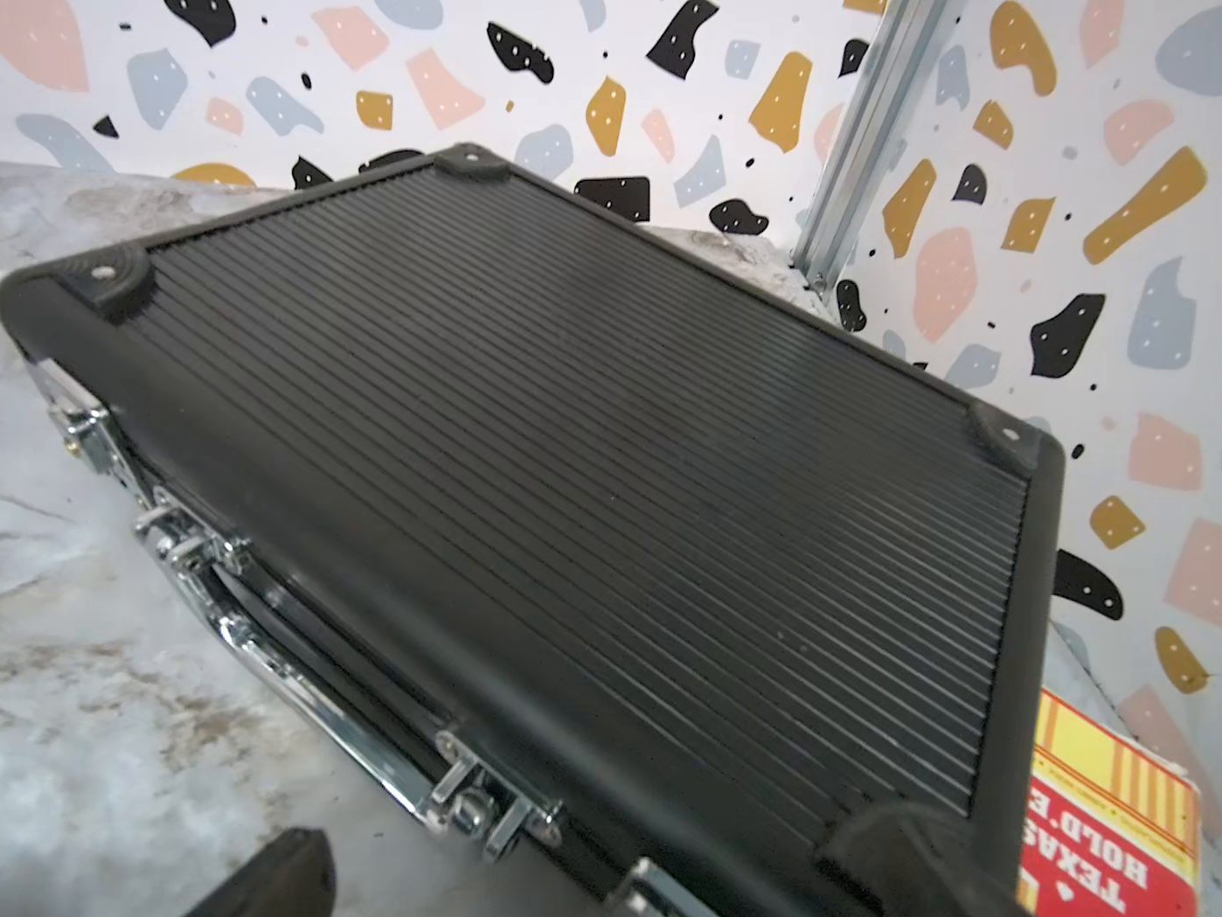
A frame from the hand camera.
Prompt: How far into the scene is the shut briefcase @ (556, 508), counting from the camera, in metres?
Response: Somewhere near 0.148 metres.

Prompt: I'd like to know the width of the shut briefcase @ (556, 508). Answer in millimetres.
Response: Somewhere near 287 millimetres.

